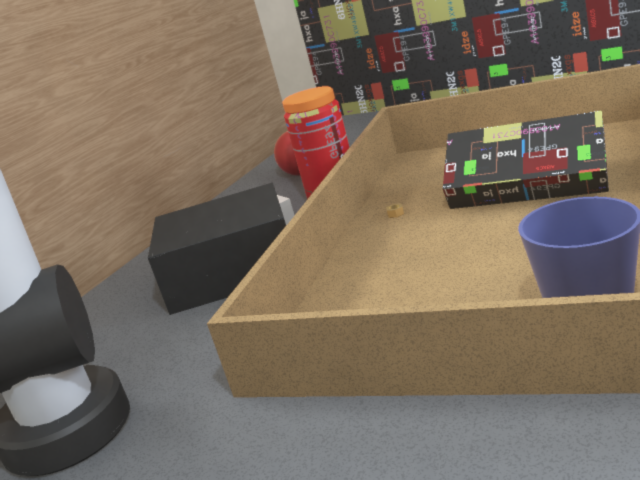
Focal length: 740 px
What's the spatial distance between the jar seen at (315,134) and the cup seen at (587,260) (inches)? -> Around 19.0 inches.
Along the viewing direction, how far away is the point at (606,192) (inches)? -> I'd estimate 32.0 inches.
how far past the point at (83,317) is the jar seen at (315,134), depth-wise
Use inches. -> It's 12.3 inches farther away.
